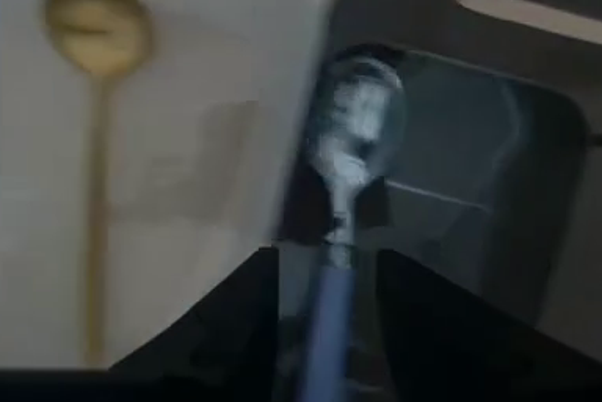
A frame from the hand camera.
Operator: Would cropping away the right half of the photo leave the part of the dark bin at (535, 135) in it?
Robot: No.
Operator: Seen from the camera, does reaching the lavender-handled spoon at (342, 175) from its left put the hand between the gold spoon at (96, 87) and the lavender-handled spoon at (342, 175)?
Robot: Yes.
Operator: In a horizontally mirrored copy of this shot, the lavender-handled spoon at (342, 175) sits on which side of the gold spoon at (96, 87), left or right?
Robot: Left.
